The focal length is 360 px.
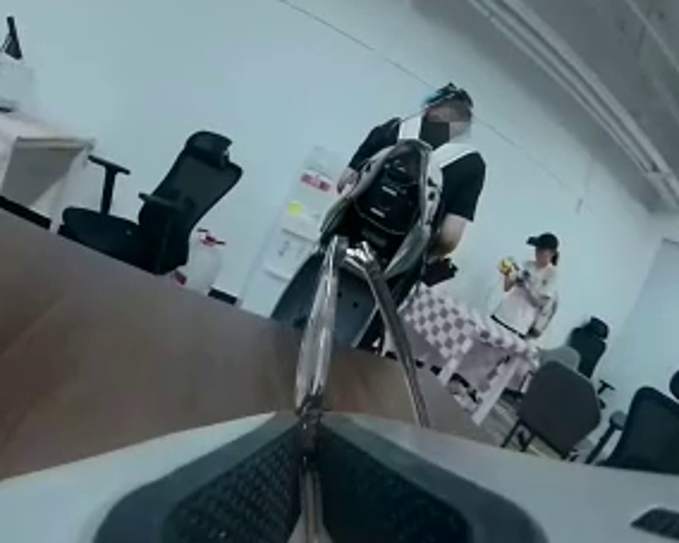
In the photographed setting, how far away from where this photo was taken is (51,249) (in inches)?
20.80

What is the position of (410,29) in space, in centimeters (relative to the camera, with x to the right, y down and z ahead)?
(54.6, -173.6, 228.6)

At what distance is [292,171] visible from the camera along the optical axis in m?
2.333

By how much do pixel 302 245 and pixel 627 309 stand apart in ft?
13.620

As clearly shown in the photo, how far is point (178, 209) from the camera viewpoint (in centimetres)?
146.0

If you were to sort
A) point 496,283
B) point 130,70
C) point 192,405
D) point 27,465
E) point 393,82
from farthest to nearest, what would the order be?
point 496,283 > point 393,82 > point 130,70 > point 192,405 > point 27,465

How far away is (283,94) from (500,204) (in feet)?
6.454

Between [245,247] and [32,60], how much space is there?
6.318 ft

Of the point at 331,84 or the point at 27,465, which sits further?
the point at 331,84

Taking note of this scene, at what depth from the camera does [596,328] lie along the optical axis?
3.595m

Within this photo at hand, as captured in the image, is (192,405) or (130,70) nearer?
(192,405)

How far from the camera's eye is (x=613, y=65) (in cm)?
256.3

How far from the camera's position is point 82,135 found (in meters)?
1.858

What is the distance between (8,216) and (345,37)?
2337 mm

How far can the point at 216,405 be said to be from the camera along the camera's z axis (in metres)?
0.431

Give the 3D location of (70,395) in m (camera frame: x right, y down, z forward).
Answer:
(-0.274, 0.136, 0.311)

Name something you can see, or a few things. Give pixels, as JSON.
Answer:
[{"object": "glasses", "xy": [316, 336]}]

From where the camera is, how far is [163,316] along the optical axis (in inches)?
21.73
